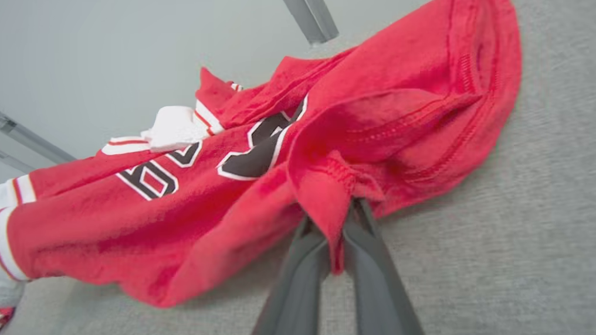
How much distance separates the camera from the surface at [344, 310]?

The surface at [344, 310] lies at roughly 5.5 inches from the camera.

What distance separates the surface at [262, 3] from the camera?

Relative to the camera, the surface at [262, 3] sits at a depth of 24.6 inches.

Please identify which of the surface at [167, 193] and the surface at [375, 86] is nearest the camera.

In the comparison between the surface at [167, 193] and the surface at [375, 86], the closer to the camera is the surface at [375, 86].

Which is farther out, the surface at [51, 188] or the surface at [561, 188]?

Looking at the surface at [51, 188] and the surface at [561, 188], the one further back is the surface at [51, 188].

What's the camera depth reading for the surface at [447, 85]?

From the viewpoint of this photo, the surface at [447, 85] is 6.6 inches away.

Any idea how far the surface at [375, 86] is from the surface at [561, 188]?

The surface at [561, 188] lies at a distance from the surface at [375, 86] of about 4.2 inches.

